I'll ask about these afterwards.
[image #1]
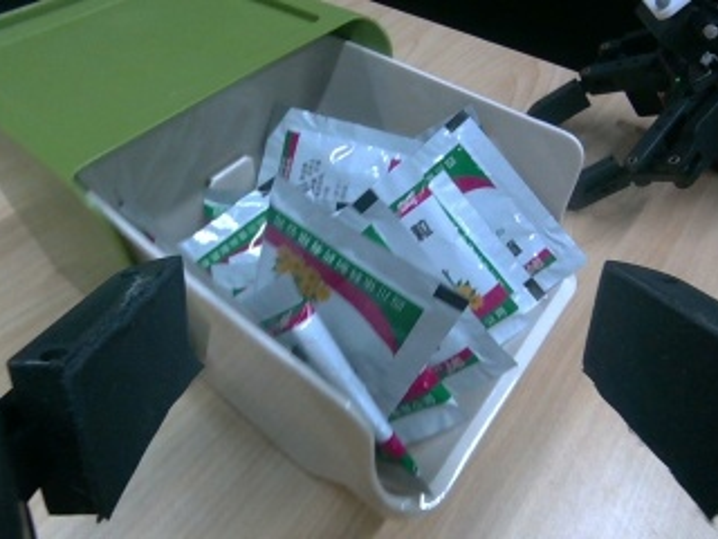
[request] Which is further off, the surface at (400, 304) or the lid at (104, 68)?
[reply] lid at (104, 68)
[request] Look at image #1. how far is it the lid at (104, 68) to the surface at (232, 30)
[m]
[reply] 0.054
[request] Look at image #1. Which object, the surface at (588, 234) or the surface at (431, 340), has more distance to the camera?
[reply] surface at (588, 234)
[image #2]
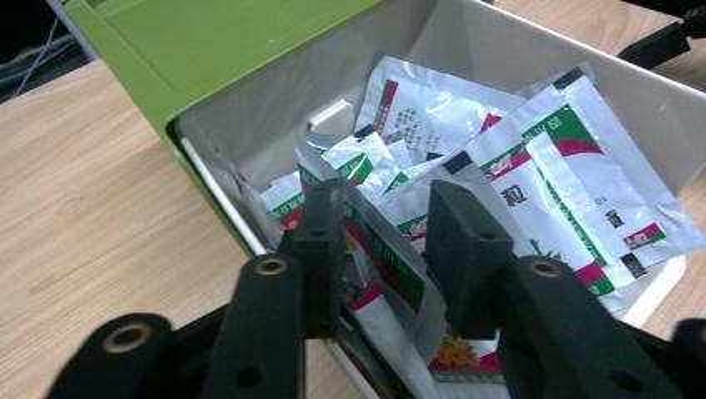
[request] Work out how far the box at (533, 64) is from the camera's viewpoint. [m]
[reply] 0.148
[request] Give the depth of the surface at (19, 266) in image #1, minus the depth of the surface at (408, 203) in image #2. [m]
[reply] 0.156
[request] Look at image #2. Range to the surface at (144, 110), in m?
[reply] 0.113
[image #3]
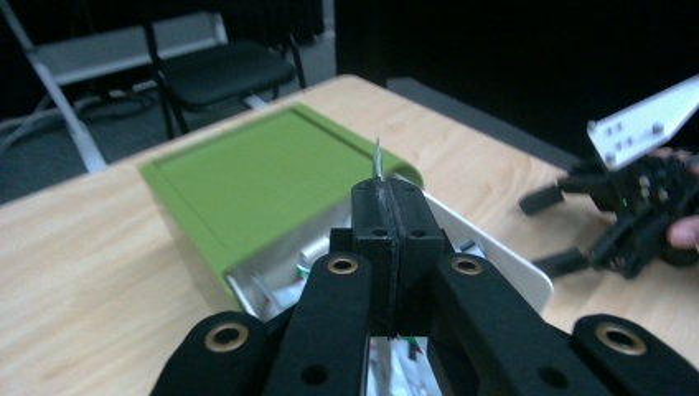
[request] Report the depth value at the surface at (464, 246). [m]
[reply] 0.218
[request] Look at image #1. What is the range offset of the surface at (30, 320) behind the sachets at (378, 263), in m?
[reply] 0.111
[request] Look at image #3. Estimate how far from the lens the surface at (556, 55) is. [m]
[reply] 0.786
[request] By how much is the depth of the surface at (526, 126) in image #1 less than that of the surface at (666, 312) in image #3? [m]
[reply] 0.111
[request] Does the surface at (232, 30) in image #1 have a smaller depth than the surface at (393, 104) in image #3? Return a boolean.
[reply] true
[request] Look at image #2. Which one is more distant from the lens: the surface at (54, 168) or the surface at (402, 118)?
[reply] surface at (54, 168)
